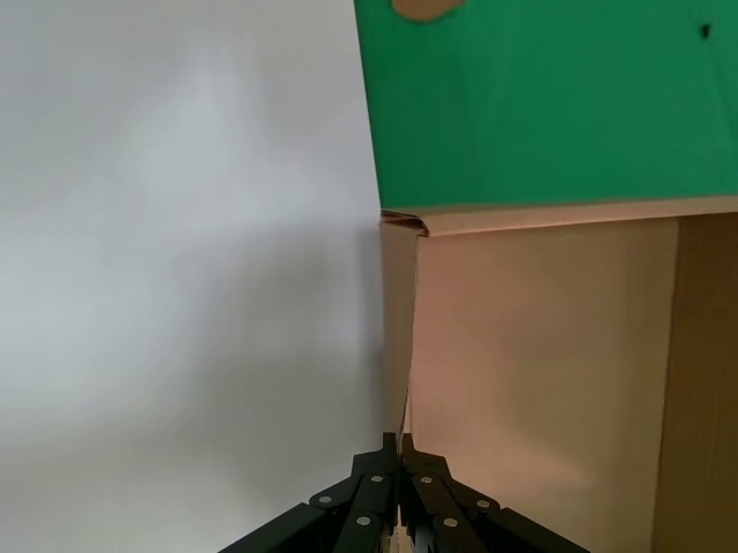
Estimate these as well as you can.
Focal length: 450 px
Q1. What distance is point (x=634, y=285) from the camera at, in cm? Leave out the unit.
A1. 26.8

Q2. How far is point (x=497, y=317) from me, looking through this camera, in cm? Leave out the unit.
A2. 25.3

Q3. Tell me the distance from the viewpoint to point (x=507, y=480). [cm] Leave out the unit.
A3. 25.3

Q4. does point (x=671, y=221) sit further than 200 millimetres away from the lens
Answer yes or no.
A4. yes

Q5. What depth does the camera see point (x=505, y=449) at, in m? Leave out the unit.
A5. 0.253

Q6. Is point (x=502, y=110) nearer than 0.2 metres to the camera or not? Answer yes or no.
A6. no

